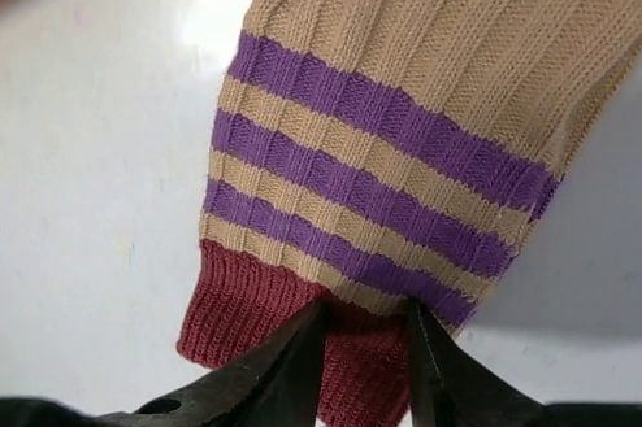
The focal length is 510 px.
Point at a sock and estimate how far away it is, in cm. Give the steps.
Position in the image: (415, 92)
Endpoints: (249, 10), (543, 210)
Size in pixels = √((543 - 249)² + (210 - 10)²) = 356 px
Actual size ≈ 8.1 cm
Distance from the camera = focal length · actual size / size in pixels = 510 · 8.1 / 356 = 11.6 cm
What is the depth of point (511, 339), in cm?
15.2
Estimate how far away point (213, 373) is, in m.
0.093
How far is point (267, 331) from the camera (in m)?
0.150
